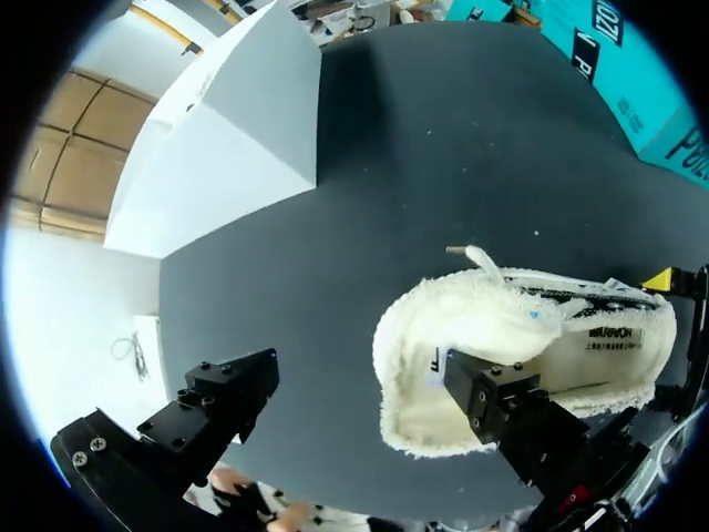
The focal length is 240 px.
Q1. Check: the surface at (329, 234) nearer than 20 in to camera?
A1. yes

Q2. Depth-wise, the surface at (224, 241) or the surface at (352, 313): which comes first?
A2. the surface at (352, 313)

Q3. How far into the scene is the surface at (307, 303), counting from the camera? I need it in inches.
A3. 7.9 in

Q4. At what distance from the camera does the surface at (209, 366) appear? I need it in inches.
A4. 2.8 in

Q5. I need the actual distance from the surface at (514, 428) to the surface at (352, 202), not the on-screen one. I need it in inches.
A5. 7.5 in

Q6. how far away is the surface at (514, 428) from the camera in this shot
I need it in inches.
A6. 1.8 in

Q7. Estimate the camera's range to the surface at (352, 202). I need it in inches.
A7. 7.7 in

